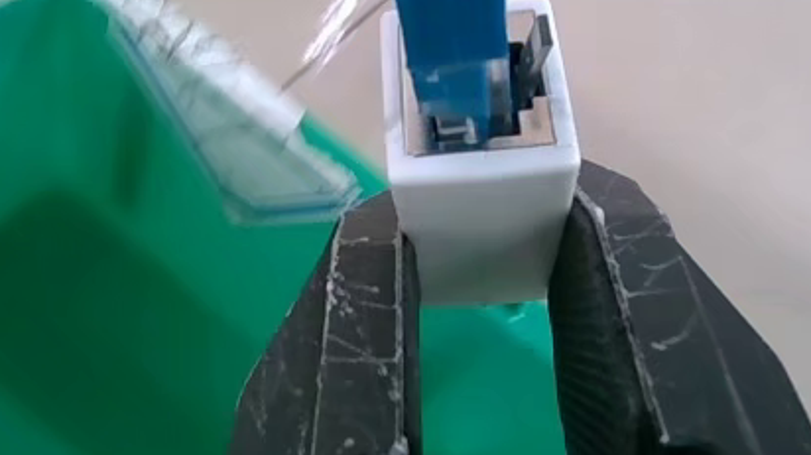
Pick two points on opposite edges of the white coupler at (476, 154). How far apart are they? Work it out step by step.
Real span ≈ 1.9 cm
Edge pixels: (386, 164), (578, 143)
Apparent span = √((578 − 386)² + (164 − 143)²) = 193 px
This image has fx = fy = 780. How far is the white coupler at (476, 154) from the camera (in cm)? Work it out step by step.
Distance = focal length × real span ÷ apparent span = 780 × 1.9 ÷ 193 = 7.7 cm
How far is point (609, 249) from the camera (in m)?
0.076
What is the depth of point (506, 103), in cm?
7.6
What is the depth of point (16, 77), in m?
0.171
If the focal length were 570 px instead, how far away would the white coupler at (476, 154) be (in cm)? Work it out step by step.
Distance = focal length × real span ÷ apparent span = 570 × 1.9 ÷ 193 = 5.6 cm
